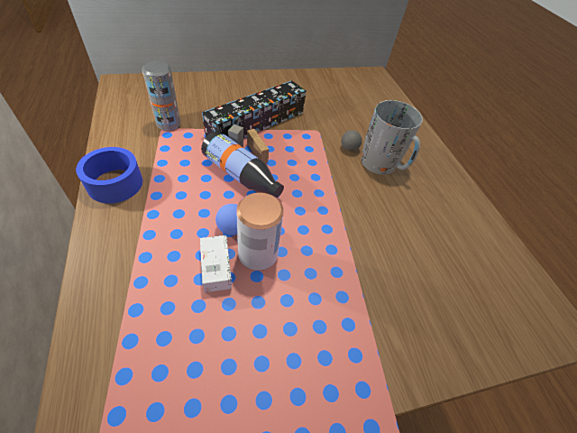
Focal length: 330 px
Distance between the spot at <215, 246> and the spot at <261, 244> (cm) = 9.2
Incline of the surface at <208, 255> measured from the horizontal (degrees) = 0
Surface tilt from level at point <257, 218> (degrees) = 0
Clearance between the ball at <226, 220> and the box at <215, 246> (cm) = 0.9
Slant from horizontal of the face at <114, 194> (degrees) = 90
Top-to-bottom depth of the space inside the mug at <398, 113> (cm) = 11.9
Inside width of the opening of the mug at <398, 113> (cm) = 8.9
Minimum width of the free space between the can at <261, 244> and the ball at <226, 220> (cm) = 1.0
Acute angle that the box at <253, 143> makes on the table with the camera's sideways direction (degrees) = 61
